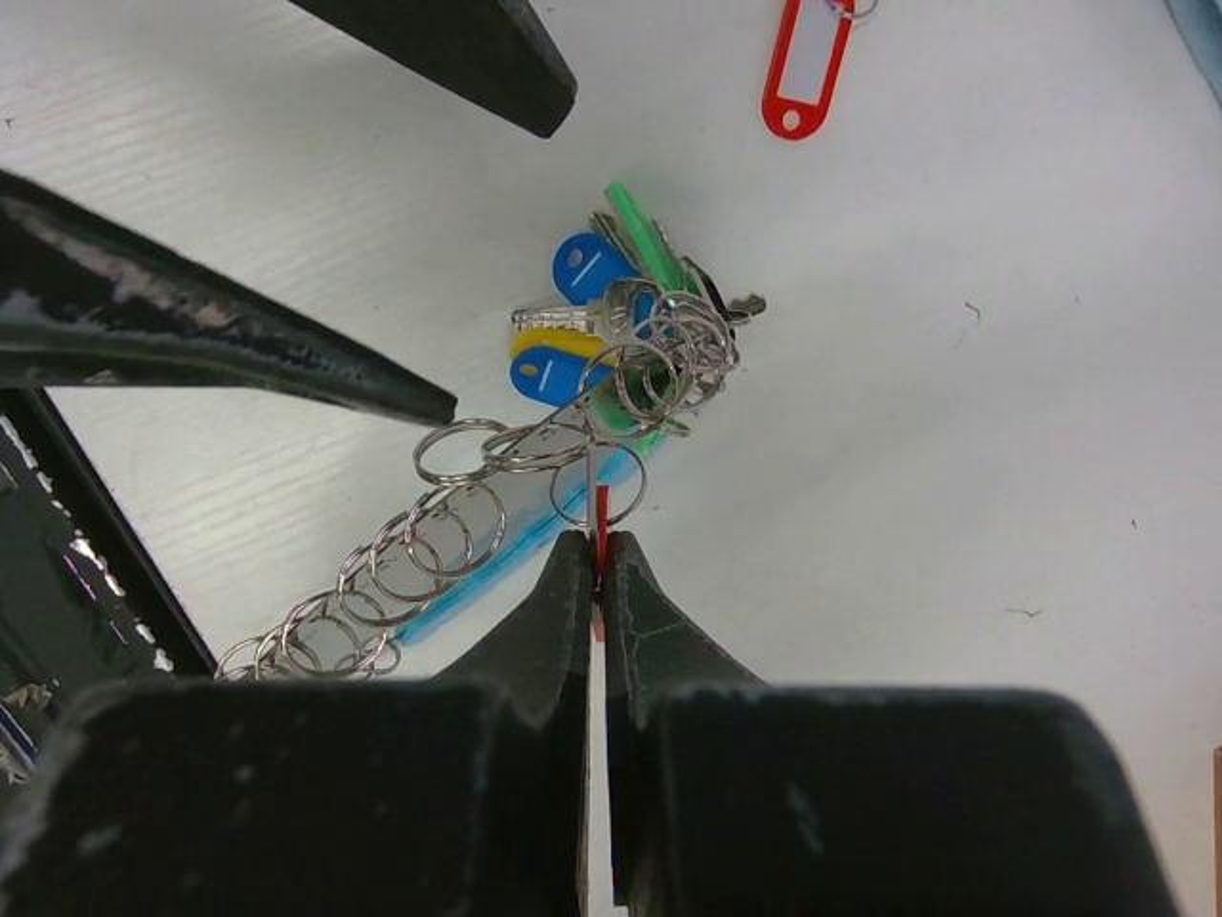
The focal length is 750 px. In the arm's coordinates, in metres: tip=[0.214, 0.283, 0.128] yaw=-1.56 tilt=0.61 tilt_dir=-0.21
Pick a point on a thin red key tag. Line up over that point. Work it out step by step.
Thin red key tag: at (816, 27)
Spot straight below the gripper: (554, 412)
Error right in the picture ≈ 0.084 m
Error up in the picture ≈ 0.122 m
Picture right, in the arm's axes = (cos(yaw), sin(yaw)) = (cos(-1.56), sin(-1.56)) = (0.011, -1.000)
Picture up, in the arm's axes = (-sin(yaw), cos(yaw)) = (1.000, 0.011)
Move = error right * picture right + error up * picture up = 0.084 * (0.011, -1.000) + 0.122 * (1.000, 0.011) = (0.123, -0.083) m
Target = tip + move = (0.214, 0.283) + (0.123, -0.083) = (0.337, 0.200) m
Distance to move = sqrt(0.123^2 + (-0.083)^2) = 0.148 m
Lined up before the move (within 0.02 m)? 0.148 >= 0.02, so no
